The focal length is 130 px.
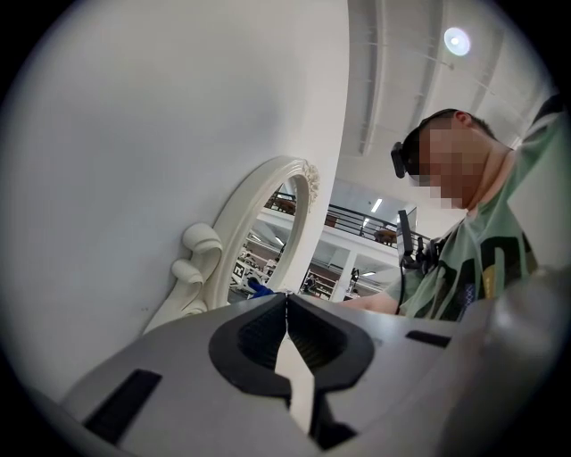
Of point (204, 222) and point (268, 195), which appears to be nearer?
point (204, 222)

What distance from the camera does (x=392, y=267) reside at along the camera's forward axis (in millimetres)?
3596

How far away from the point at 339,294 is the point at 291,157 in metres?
4.074

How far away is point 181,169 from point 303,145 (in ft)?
1.518

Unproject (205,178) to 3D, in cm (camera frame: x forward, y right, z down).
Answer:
(19.0, -12.7, -8.0)

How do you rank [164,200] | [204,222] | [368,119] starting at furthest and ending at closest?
[368,119], [204,222], [164,200]

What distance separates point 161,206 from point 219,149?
126 millimetres

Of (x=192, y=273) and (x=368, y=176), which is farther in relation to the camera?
(x=368, y=176)

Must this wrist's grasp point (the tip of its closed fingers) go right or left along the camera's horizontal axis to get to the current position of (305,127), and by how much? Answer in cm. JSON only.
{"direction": "right", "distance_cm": 6.9}

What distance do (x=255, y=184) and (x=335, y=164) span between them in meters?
1.439

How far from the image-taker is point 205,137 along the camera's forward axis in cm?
16.1

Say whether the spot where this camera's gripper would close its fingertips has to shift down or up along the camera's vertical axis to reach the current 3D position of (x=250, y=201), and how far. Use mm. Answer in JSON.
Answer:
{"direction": "up", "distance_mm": 105}

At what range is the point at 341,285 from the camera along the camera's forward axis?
3548 mm

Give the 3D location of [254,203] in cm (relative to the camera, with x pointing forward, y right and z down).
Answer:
(25.1, -5.8, -4.8)

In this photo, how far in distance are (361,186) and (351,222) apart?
177.4 cm

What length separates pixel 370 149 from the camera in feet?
13.941

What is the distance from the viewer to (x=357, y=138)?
165.54 inches

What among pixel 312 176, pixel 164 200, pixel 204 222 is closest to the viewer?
pixel 164 200

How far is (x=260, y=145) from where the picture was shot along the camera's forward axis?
0.274 metres

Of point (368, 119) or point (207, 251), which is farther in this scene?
point (368, 119)

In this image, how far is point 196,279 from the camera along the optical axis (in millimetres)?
179

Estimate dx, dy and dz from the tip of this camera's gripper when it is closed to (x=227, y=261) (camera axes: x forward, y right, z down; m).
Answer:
(0.115, -0.111, 0.004)

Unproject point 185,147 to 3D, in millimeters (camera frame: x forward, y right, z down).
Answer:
(141, -136, -110)

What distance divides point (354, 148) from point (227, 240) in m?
6.153

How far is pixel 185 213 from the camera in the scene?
0.581 ft

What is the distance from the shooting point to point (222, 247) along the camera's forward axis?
0.211 meters

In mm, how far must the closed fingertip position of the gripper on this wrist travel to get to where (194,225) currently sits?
184
